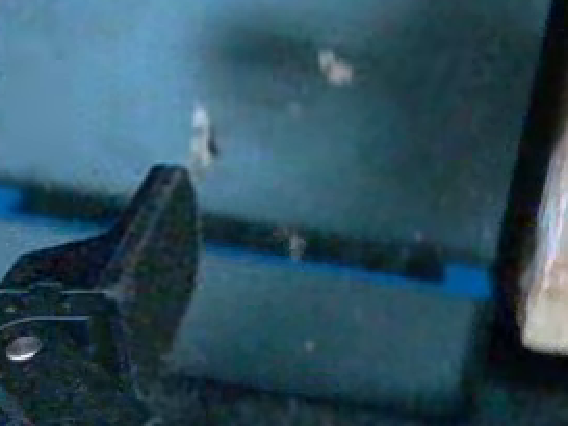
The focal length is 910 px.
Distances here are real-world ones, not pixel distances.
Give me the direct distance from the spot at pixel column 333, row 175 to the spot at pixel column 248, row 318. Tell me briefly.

About 1.8 in apart.

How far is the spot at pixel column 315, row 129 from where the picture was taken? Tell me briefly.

9.9 in or so.

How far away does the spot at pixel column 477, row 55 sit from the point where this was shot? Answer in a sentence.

The spot at pixel column 477, row 55 sits about 9.5 in away.

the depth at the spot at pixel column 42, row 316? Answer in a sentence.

It's roughly 4.5 in from the lens.

